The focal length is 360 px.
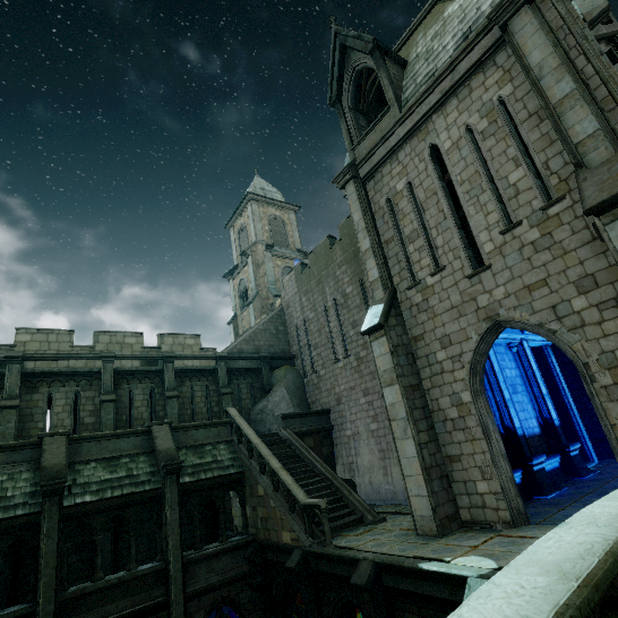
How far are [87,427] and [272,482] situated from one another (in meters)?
9.16

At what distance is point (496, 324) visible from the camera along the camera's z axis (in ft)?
31.7

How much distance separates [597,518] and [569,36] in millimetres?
10812

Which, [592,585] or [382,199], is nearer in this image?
[592,585]

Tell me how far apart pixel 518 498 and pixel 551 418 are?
6.94 m

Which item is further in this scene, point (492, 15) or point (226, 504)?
point (226, 504)

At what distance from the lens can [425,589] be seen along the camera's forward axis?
24.8 feet

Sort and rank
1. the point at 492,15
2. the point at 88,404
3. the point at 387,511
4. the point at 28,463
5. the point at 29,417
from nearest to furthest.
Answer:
the point at 492,15, the point at 28,463, the point at 387,511, the point at 29,417, the point at 88,404

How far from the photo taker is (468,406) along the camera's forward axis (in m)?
10.0

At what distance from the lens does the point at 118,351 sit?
1790cm

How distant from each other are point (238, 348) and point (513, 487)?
16.1 m

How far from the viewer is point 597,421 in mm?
16476

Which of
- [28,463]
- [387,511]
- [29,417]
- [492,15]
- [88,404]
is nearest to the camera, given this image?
[492,15]

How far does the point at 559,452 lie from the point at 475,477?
21.8 ft

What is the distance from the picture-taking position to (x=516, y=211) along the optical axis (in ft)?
31.0

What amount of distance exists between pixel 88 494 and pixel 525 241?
1515 centimetres

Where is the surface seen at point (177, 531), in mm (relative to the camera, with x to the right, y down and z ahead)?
(-4540, 7690, 12193)

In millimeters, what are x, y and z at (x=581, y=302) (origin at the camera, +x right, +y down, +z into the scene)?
(6094, -123, 8091)

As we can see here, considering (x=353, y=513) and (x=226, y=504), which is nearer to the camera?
(x=353, y=513)

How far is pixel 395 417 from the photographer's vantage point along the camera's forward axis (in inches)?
424

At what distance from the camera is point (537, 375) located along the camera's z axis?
15084 mm

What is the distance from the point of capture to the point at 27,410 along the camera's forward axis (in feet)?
49.8

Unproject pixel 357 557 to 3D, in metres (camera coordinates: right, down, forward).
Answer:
(1.25, 6.44, 9.10)
